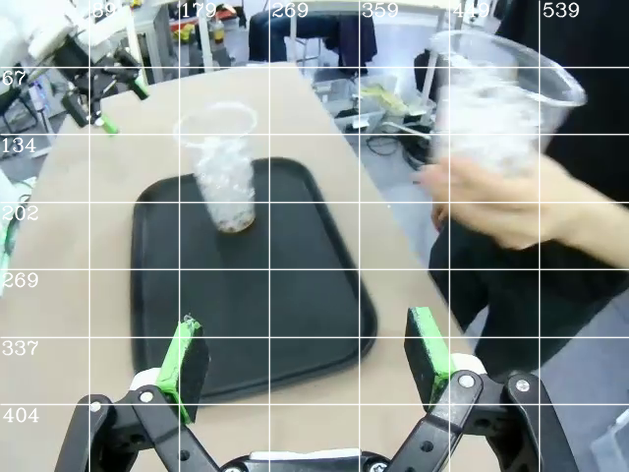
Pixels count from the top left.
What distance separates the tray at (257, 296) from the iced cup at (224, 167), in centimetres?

roughly 14.6 centimeters

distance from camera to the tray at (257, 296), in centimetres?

roughly 38.9 centimeters

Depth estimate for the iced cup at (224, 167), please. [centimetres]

roughly 37.3 centimeters

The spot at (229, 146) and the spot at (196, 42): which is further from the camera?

the spot at (196, 42)

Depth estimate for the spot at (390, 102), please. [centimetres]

roughly 216.5 centimeters

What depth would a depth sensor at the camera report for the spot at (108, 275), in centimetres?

roughly 40.4 centimeters

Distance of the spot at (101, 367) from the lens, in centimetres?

roughly 32.5 centimeters

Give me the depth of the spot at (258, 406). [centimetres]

roughly 31.2 centimeters

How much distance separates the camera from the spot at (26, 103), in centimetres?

roughly 224.4 centimeters

